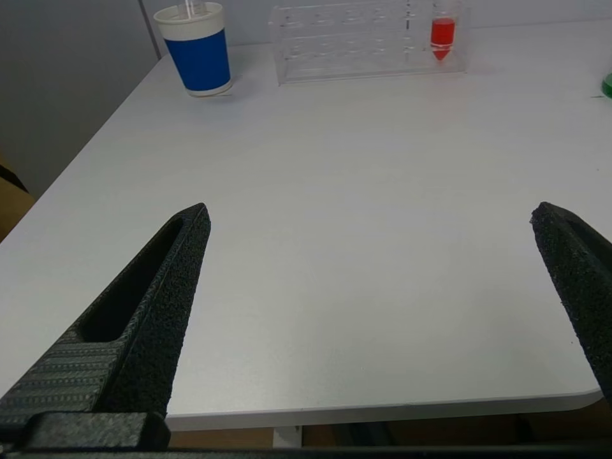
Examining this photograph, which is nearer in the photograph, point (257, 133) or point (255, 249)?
point (255, 249)

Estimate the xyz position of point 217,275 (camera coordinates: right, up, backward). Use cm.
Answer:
(-6.1, -3.2, -29.3)

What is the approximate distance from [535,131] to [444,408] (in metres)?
0.302

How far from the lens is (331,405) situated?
21.3 centimetres

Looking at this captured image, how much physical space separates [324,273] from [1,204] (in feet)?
6.696

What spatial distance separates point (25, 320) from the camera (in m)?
0.287

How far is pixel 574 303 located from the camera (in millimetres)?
95

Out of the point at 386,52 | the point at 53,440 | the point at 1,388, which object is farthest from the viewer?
the point at 386,52

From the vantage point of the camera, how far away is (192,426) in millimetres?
228

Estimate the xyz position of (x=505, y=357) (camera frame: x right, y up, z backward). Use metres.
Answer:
(0.110, -0.071, -0.218)

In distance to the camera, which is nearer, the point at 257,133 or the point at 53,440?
the point at 53,440

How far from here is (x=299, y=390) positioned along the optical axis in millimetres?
222

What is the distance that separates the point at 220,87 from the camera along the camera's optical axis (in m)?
0.526

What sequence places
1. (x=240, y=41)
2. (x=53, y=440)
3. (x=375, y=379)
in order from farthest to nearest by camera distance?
(x=240, y=41) > (x=375, y=379) > (x=53, y=440)

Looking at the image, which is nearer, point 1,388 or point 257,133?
point 1,388

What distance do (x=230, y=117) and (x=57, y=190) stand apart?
18.8cm

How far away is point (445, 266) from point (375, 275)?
0.159ft

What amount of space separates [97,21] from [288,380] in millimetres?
730

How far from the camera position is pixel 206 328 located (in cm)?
26.1

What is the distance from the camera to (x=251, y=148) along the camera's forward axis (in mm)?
419

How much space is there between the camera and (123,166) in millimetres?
421

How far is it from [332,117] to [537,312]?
0.973ft

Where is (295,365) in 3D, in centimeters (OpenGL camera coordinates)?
(-0.5, -7.7, -23.4)
